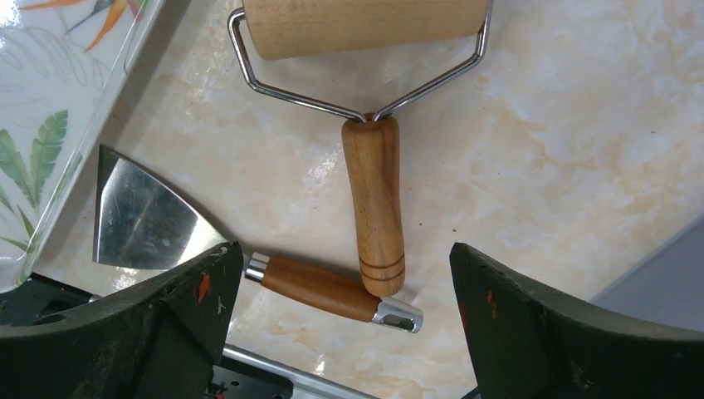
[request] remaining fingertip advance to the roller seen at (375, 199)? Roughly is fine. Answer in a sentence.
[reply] Moving straight along its axis, the tool tip reaches the level of the roller seen at (375, 199) after 2 in.
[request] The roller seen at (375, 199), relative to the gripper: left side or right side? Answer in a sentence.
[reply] Measured against the claw, the roller seen at (375, 199) lies right.
